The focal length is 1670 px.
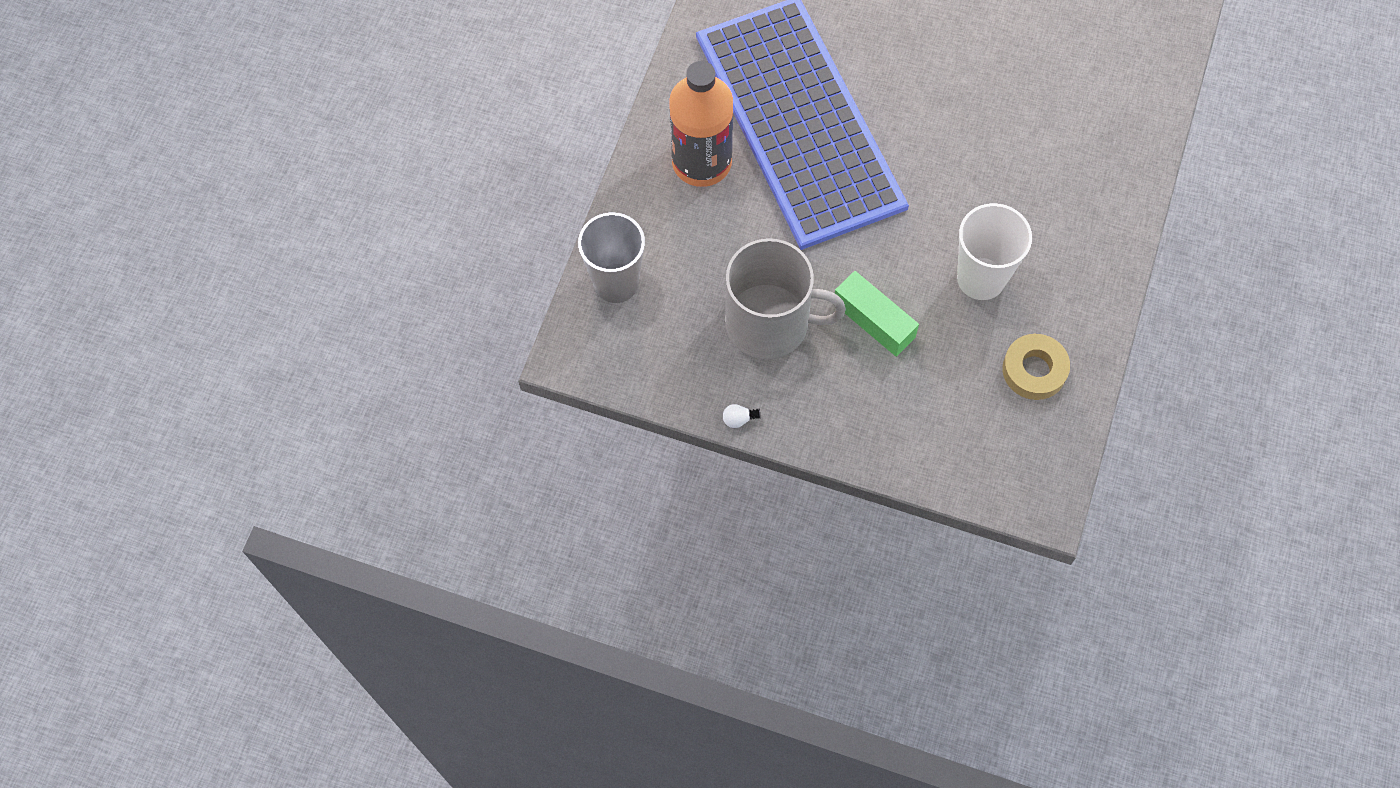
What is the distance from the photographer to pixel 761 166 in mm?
1868

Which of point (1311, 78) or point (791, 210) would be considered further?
point (1311, 78)

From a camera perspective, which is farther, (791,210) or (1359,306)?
(1359,306)

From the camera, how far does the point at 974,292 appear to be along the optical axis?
1797mm

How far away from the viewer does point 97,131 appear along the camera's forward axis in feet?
8.557

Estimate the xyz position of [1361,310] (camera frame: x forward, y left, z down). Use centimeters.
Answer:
(247.7, -98.1, -12.4)

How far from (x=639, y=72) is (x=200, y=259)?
2.415ft

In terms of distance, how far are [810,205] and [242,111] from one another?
1170mm

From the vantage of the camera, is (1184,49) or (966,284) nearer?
(966,284)

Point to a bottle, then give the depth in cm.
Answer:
(701, 126), 175.5 cm

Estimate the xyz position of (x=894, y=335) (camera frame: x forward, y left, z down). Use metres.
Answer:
(1.761, -0.205, -0.062)

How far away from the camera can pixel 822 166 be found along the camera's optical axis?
73.20 inches

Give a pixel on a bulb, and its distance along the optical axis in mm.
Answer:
[739,415], 1740 mm

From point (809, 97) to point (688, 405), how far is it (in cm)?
39.6

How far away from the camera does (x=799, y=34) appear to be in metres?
1.926

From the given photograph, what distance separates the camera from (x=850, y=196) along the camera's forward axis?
72.62 inches

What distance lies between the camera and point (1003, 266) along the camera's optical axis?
5.634ft

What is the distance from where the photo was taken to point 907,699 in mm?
2261

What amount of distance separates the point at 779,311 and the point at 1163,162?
47.3cm
